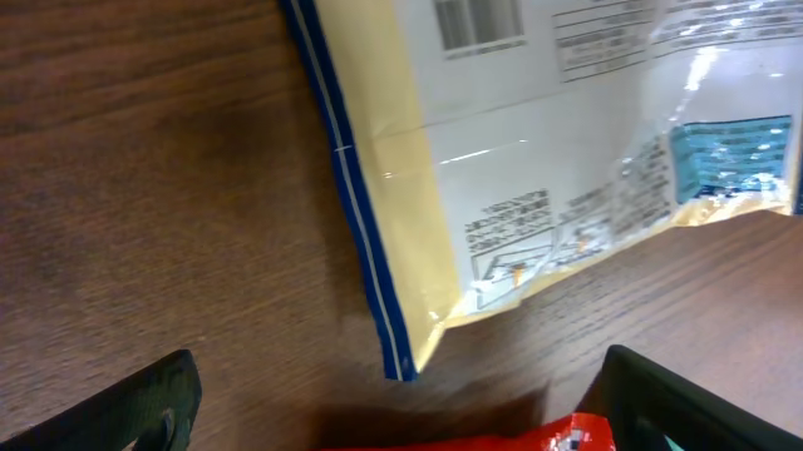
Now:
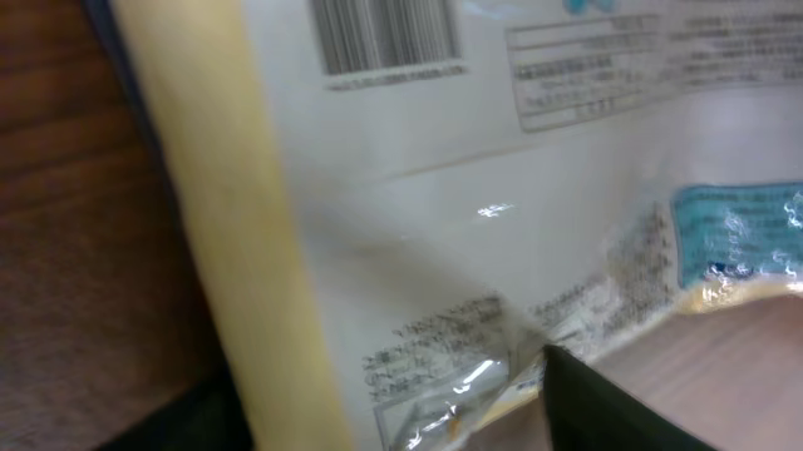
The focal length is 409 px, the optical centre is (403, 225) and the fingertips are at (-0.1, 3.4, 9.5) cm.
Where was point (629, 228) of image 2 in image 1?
[635, 154]
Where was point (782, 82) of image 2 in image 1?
[756, 38]
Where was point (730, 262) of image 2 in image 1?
[718, 184]
